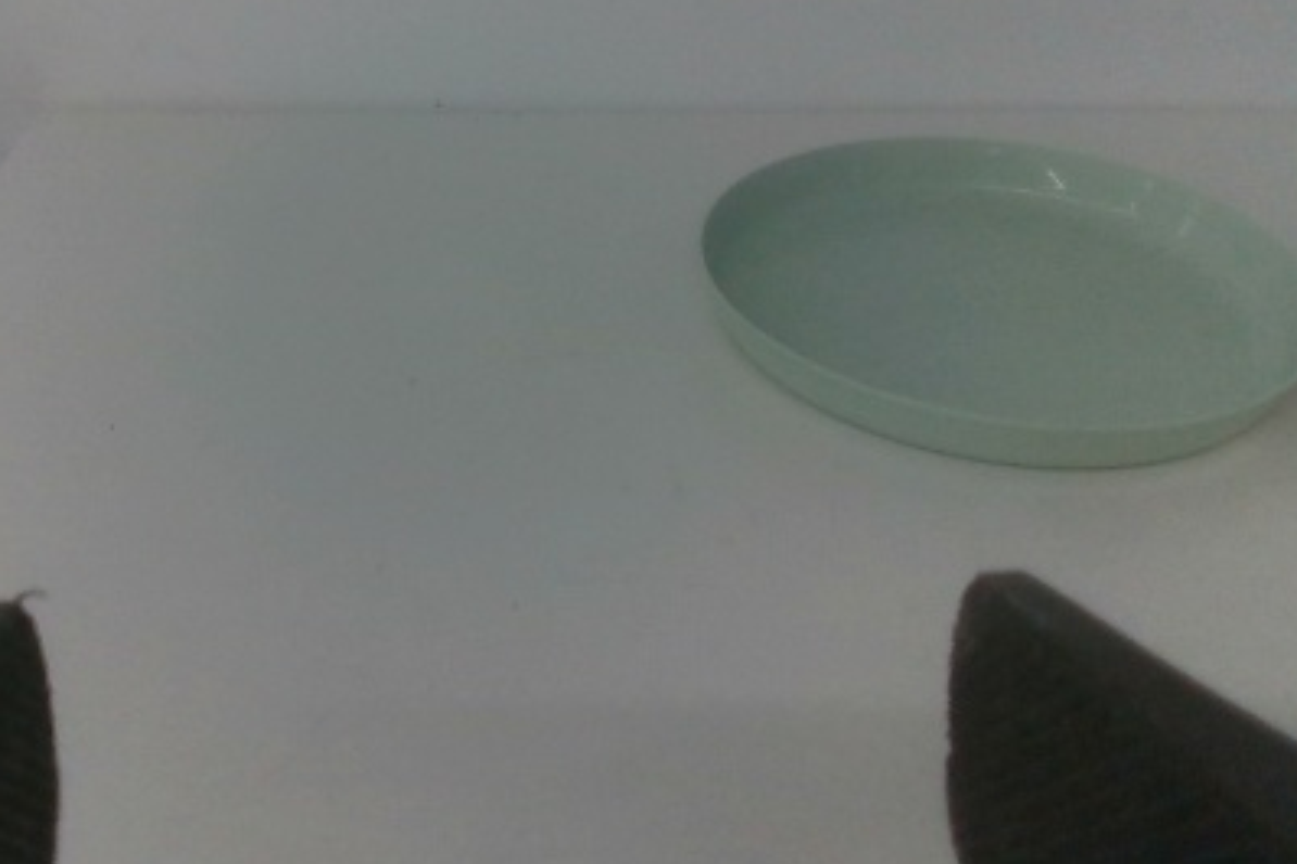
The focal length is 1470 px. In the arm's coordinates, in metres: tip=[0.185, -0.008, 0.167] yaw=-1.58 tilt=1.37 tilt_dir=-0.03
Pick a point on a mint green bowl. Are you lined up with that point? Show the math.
Mint green bowl: at (1011, 291)
Going straight down, the gripper lands: below the picture
Gap right in the picture ≈ 0.186 m
Gap up in the picture ≈ 0.325 m
Picture right, in the arm's axes = (cos(yaw), sin(yaw)) = (cos(-1.58), sin(-1.58)) = (-0.009, -1.000)
Picture up, in the arm's axes = (-sin(yaw), cos(yaw)) = (1.000, -0.009)
Move = gap right · picture right + gap up · picture up = 0.186 · (-0.009, -1.000) + 0.325 · (1.000, -0.009) = (0.323, -0.189) m
Target = tip + move = (0.185, -0.008) + (0.323, -0.189) = (0.508, -0.197) m
Distance to move = √(0.323² + (-0.189)²) = 0.374 m
Lined up (within 0.02 m)? 0.374 ≥ 0.02, so no
